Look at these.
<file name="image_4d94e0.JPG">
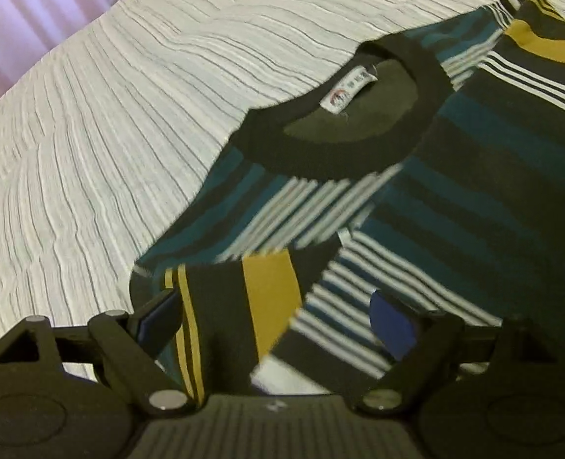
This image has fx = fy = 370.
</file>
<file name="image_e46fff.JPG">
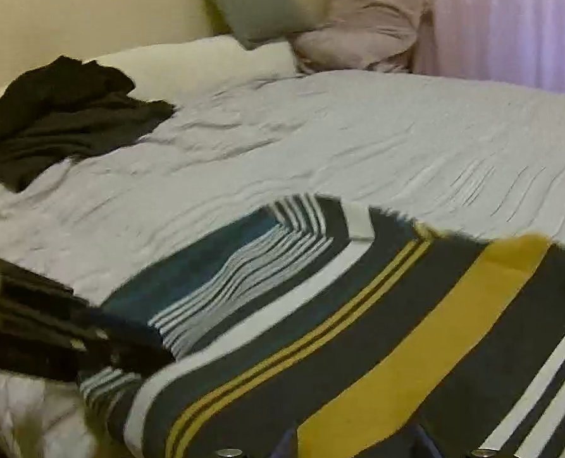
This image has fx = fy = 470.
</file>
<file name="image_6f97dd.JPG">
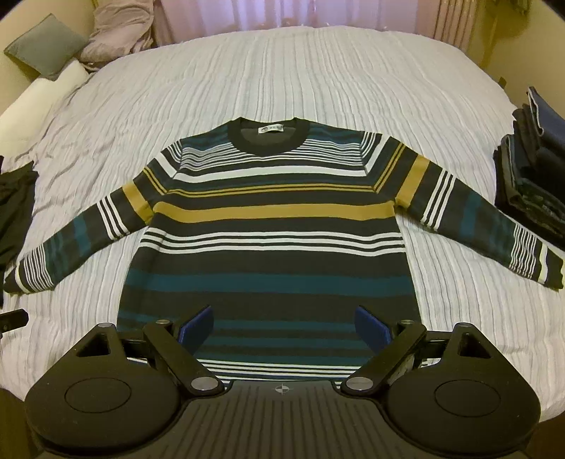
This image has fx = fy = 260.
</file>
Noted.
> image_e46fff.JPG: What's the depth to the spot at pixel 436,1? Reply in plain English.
From where the picture was taken, the spot at pixel 436,1 is about 74.9 in away.
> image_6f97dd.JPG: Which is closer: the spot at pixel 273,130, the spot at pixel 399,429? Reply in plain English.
Weighing the spot at pixel 273,130 against the spot at pixel 399,429 for camera distance, the nearer is the spot at pixel 399,429.
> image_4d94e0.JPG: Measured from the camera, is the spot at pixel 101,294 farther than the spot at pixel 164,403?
yes
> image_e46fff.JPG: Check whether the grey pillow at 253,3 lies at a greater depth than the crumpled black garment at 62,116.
yes
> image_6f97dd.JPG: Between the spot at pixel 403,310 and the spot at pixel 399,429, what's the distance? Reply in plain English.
The Euclidean distance from the spot at pixel 403,310 to the spot at pixel 399,429 measures 12.5 in.
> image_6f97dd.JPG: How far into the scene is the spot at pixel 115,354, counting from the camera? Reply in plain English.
The spot at pixel 115,354 lies at roughly 2.5 in from the camera.
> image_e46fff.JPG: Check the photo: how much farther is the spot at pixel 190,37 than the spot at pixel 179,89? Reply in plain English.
Depth-wise, the spot at pixel 190,37 exceeds the spot at pixel 179,89 by 8.6 in.
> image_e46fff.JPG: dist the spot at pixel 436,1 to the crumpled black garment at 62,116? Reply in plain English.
As the crow flies, the spot at pixel 436,1 to the crumpled black garment at 62,116 is 68.1 in.
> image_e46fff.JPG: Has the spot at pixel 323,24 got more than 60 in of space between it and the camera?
yes
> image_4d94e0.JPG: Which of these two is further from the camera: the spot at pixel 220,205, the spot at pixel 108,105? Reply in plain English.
Between the spot at pixel 220,205 and the spot at pixel 108,105, the object deeper in the scene is the spot at pixel 108,105.
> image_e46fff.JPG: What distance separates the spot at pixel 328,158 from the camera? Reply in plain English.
The camera is separated from the spot at pixel 328,158 by 25.8 in.
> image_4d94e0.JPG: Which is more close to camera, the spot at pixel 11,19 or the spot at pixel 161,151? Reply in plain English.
When the spot at pixel 11,19 and the spot at pixel 161,151 are compared by distance to the camera, the closer is the spot at pixel 161,151.
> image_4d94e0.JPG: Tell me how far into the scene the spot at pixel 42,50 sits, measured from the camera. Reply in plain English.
The scene depth at the spot at pixel 42,50 is 44.5 in.
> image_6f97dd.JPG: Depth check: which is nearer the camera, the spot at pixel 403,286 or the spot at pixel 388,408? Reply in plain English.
Between the spot at pixel 403,286 and the spot at pixel 388,408, the one closer to the camera is the spot at pixel 388,408.
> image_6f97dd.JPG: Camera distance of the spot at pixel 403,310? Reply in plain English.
From where the picture was taken, the spot at pixel 403,310 is about 12.8 in away.
